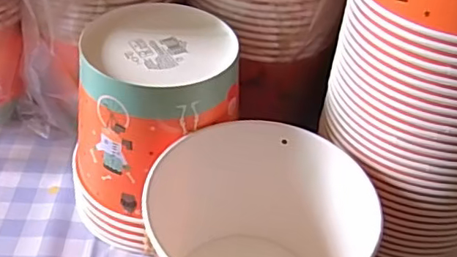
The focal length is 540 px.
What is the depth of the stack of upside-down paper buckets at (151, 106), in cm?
49.1
